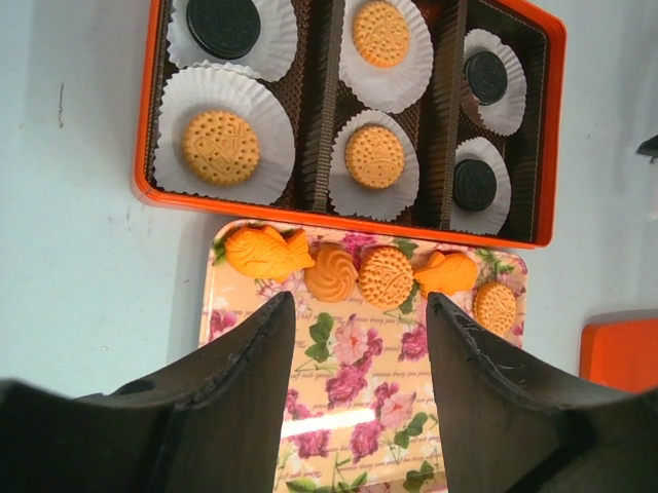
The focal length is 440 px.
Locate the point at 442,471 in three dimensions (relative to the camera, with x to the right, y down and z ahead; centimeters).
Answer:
(10.2, 20.3, 38.7)

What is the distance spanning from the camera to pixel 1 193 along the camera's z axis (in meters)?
0.253

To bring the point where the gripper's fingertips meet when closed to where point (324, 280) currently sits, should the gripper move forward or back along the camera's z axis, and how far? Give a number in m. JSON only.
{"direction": "forward", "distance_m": 0.172}

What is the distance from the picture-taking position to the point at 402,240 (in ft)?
1.148

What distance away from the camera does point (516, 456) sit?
58 mm

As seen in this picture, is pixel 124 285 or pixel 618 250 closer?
pixel 124 285

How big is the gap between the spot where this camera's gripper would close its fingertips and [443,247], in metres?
0.236

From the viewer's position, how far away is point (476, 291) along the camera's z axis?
1.313ft

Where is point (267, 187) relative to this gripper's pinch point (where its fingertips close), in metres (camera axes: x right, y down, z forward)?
(-0.051, -0.058, 0.154)

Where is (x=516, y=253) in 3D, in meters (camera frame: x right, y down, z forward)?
(0.187, 0.007, 0.425)

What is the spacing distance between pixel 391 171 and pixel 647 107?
409mm

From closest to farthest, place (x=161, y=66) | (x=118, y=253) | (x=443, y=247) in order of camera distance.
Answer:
(x=161, y=66) < (x=118, y=253) < (x=443, y=247)

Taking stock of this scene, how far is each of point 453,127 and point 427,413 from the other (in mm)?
240

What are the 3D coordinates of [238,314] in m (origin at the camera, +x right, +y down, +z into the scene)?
(-0.061, 0.047, 0.306)

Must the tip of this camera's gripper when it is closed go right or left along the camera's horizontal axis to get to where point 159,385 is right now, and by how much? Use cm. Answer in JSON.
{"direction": "left", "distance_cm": 3.8}

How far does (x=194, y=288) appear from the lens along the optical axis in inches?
11.71

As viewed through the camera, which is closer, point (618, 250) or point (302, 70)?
point (302, 70)

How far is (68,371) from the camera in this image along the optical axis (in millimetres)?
268

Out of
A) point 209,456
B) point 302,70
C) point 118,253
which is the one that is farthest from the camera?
point 302,70

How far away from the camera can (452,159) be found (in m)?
0.332

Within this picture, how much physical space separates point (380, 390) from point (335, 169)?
17.9 cm

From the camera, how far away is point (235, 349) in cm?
9.5

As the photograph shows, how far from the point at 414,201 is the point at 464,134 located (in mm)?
87

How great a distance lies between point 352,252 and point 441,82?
15.0 cm

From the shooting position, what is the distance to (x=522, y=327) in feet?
1.337

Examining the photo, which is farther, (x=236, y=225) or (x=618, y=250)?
(x=618, y=250)

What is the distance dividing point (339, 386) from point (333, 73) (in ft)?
0.742
